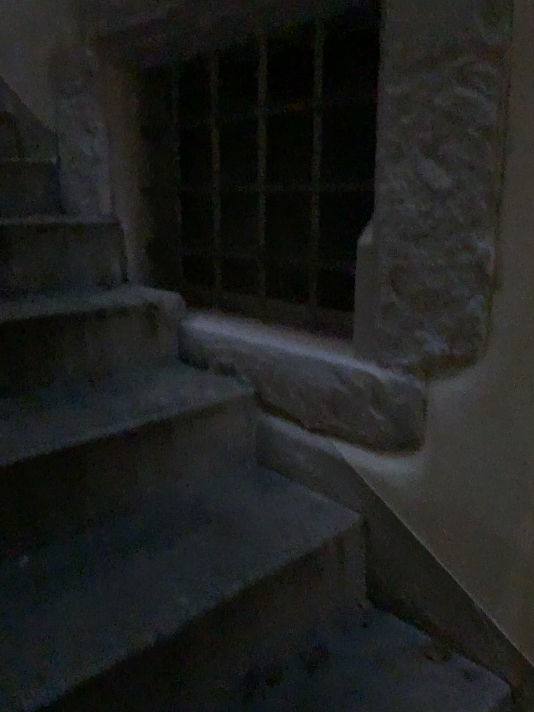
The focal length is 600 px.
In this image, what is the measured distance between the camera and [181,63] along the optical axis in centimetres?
161

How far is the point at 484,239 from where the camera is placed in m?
0.91

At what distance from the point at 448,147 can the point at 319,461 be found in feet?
2.13

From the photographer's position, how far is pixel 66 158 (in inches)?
74.2

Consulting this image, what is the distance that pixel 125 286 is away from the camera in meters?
1.54

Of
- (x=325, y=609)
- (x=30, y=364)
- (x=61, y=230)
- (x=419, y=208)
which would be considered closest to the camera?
(x=419, y=208)

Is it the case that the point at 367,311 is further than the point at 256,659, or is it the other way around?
the point at 367,311

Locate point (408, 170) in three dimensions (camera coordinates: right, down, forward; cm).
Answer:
(24, -29, 99)

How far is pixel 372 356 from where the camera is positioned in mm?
1133

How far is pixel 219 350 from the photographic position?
1.44 metres

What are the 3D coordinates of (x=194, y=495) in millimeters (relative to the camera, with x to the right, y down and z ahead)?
(-145, 299, 1222)

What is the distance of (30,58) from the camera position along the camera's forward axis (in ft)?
6.22

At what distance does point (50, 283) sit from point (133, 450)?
0.67 m

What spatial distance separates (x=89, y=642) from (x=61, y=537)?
9.7 inches

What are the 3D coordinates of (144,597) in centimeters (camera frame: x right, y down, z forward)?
(-18, 38, 91)

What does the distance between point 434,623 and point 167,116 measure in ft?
4.77

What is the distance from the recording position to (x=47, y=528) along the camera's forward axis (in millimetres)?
1048

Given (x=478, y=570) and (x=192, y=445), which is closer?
(x=478, y=570)

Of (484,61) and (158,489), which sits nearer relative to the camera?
(484,61)

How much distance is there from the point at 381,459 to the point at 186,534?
1.26 feet

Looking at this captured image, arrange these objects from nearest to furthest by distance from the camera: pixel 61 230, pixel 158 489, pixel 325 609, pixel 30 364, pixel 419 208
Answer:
pixel 419 208 → pixel 325 609 → pixel 158 489 → pixel 30 364 → pixel 61 230

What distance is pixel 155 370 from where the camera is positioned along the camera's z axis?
143 cm

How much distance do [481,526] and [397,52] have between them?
778 millimetres
